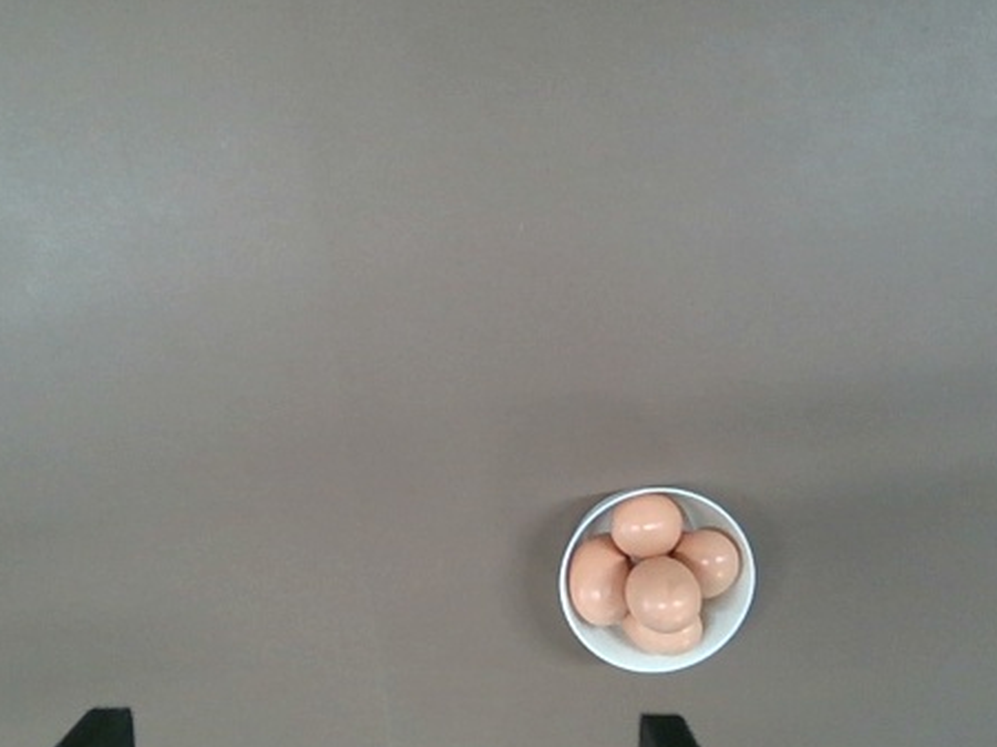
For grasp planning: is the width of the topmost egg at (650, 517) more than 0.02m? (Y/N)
Y.

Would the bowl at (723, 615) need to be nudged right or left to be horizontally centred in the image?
Left.

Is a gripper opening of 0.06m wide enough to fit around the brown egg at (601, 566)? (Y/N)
Y.

